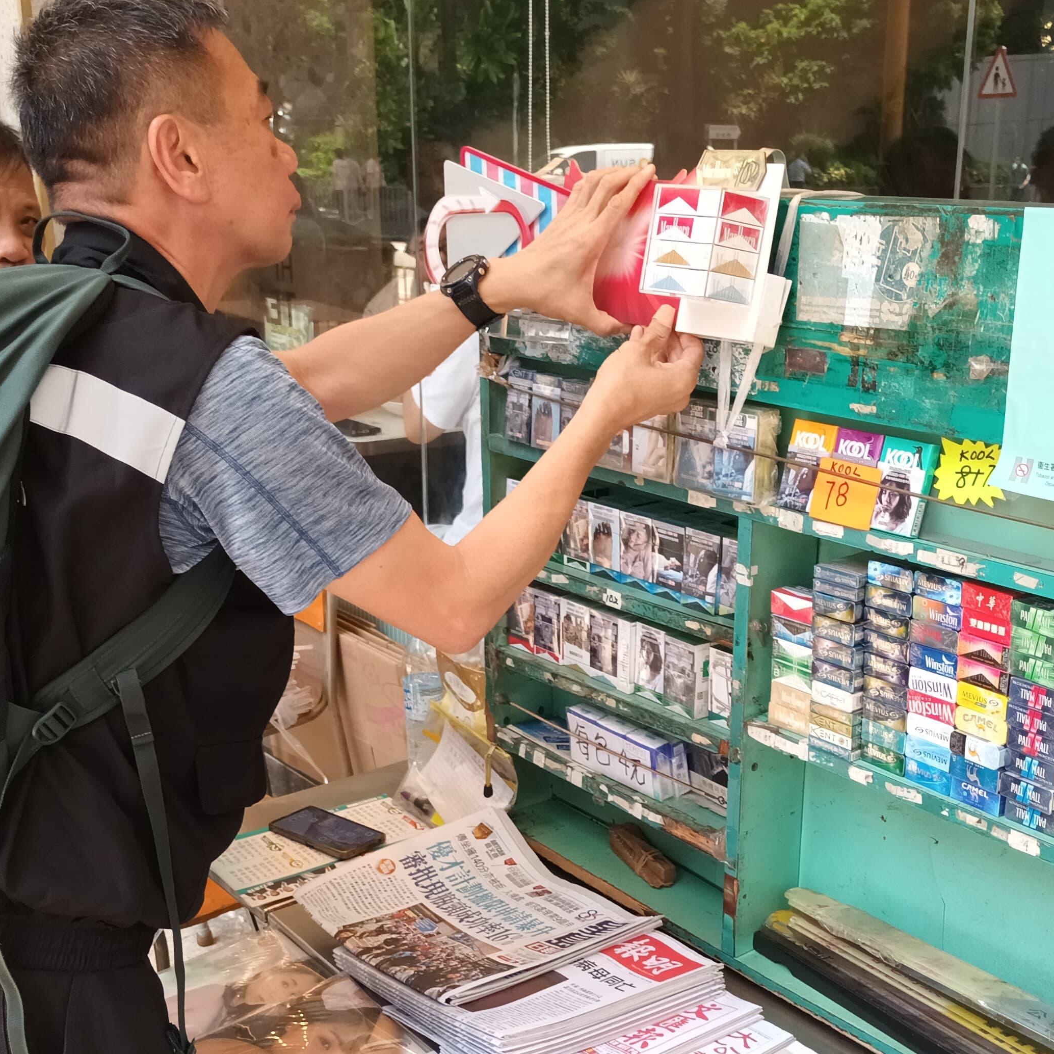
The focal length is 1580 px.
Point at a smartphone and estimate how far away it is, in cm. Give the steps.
Position in the image: (327, 833)
Endpoints: (270, 823), (386, 840)
Size in the image = √((386 − 270)² + (840 − 823)²) = 117 px
Actual size ≈ 10.8 cm
Distance from the camera = focal length × actual size / size in the image = 1580 × 10.8 / 117 = 145.8 cm
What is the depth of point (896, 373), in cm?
107.0
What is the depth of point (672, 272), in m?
1.12
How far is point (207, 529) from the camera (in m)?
0.93
